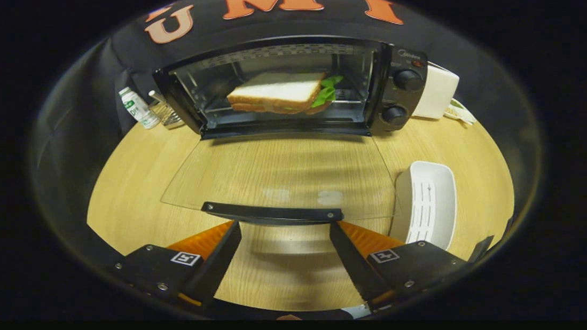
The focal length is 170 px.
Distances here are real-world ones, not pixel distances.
Q: Report the point-to-point distance between the spot at pixel column 363, row 244 and the spot at pixel column 165, row 137.
A: 498 millimeters.
Q: How far from the camera would you say the spot at pixel column 288, row 107 is?
A: 190 millimeters.
Q: what depth is the spot at pixel column 239, row 120 at
A: 297 millimeters.
Q: How far from the camera would you say the spot at pixel column 221, row 101 is?
A: 311 millimeters.
Q: Please tell me the depth of the spot at pixel column 363, row 244 as seen from the camera.
A: 97 millimeters.
Q: In this picture, how far from the camera is the spot at pixel column 210, row 83?
A: 271 millimeters.
Q: The spot at pixel column 353, row 119 and the spot at pixel column 288, row 107: distance?
A: 120 millimeters.
